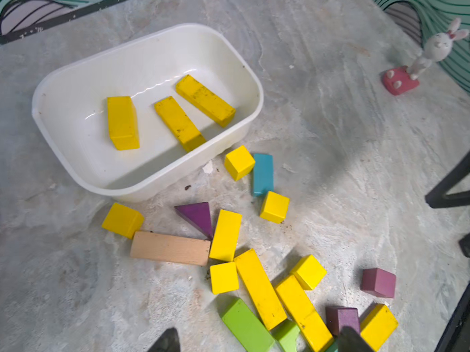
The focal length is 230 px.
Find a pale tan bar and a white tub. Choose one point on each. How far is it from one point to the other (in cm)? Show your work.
Pale tan bar: at (170, 247), depth ≈ 27.2 cm
White tub: at (149, 38), depth ≈ 29.1 cm
Offset across the image ≈ 25.1 cm
Depth offset = 29.1 − 27.2 = 1.9 cm
Straight-line distance = √(offset across the image² + depth offset²) = √(25.1² + 1.9²) = 25.2 cm
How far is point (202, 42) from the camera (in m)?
0.332
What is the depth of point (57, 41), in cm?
33.4
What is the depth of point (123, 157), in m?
0.304
